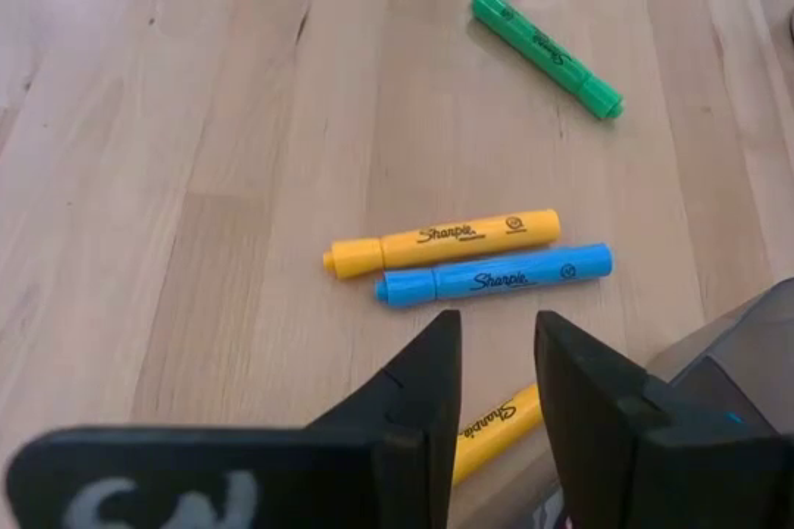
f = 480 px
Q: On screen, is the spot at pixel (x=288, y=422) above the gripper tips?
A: Nope
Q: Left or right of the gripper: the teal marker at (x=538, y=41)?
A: right
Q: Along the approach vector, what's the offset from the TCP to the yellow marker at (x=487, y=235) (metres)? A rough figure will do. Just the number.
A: 0.13
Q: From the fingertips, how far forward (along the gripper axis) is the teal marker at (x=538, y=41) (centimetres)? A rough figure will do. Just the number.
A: 23
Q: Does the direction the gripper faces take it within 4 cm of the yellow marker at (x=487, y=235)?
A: Yep
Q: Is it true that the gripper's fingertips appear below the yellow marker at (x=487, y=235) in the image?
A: Yep
